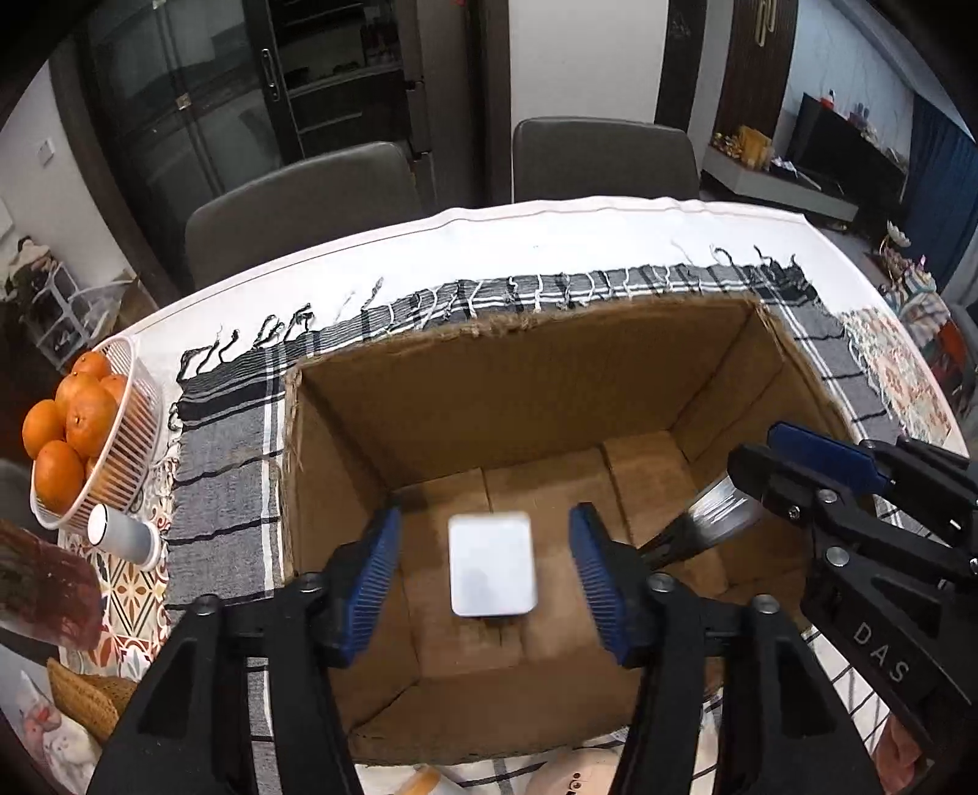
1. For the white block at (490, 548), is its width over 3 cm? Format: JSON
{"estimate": true}
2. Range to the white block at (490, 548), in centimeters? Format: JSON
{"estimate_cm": 19.8}
